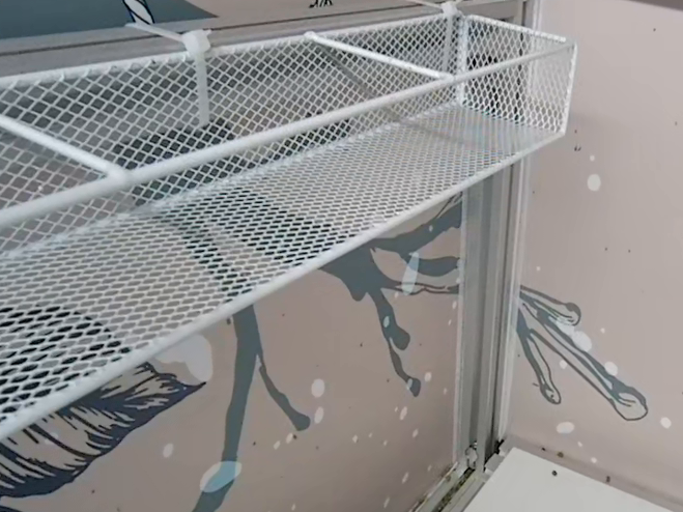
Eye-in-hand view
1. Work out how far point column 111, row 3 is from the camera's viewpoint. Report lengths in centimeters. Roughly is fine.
33 centimeters
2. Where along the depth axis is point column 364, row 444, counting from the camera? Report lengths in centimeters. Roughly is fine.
55 centimeters
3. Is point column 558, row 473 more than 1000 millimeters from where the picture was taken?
no
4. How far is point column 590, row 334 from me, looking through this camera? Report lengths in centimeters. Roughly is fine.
59 centimeters
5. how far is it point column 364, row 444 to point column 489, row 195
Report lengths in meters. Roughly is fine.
0.22 meters
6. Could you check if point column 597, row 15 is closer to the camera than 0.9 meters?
yes
